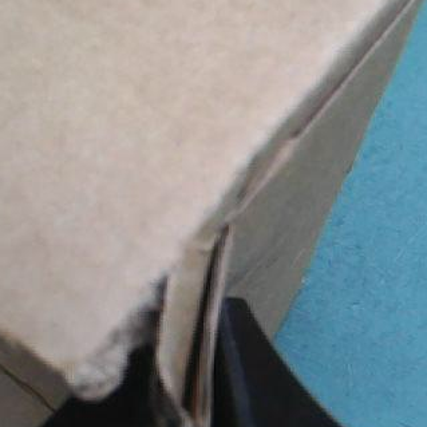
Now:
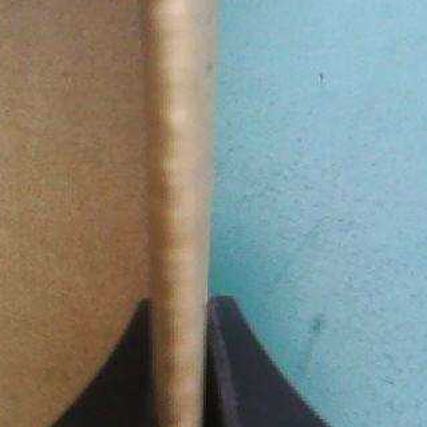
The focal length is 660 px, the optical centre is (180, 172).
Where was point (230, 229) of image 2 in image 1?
out of view
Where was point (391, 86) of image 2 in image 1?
out of view
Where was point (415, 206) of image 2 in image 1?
out of view
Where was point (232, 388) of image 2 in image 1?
on the gripper
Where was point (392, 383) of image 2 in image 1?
out of view
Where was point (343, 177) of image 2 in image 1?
out of view
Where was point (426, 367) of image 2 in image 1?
out of view
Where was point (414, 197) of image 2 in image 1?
out of view
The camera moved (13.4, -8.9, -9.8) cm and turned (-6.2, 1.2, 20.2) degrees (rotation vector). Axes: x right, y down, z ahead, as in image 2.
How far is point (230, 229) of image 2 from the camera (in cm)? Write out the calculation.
Same point in image 1: out of view, so can't triangulate
Depth ≈ 38.5 cm
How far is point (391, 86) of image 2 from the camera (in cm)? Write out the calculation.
Same point in image 1: out of view, so can't triangulate
Depth ≈ 39.5 cm
